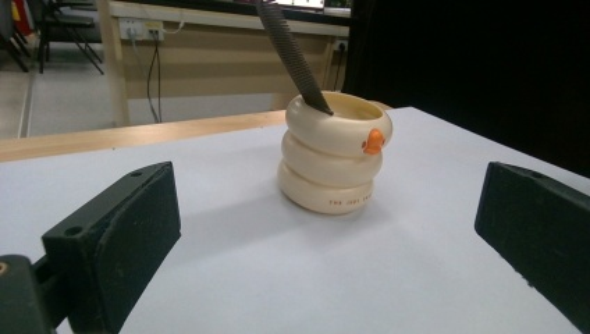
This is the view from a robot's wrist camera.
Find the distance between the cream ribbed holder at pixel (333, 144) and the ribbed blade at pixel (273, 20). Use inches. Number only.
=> 4.3
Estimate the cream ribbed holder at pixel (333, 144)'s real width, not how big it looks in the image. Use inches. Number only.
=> 3.8
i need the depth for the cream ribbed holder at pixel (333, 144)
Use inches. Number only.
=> 10.2
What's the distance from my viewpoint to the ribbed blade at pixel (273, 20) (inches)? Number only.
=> 9.0
